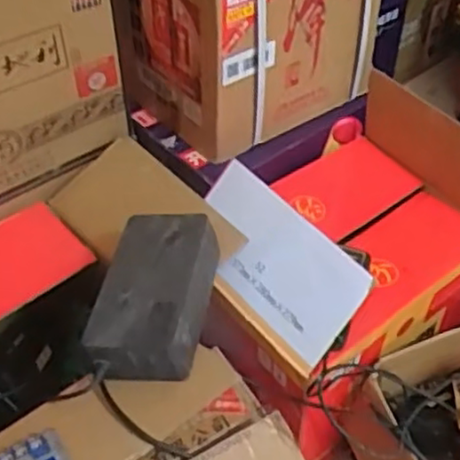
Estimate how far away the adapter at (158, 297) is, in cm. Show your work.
Edges: (175, 215), (128, 380)
True span: about 19.9 cm
Span in pixels = sqrt((175 - 128)^2 + (380 - 215)^2) = 172 px
Focal length: about 690 px
Distance = focal length * true span / span in pixels = 690 * 19.9 / 172 = 79.8 cm
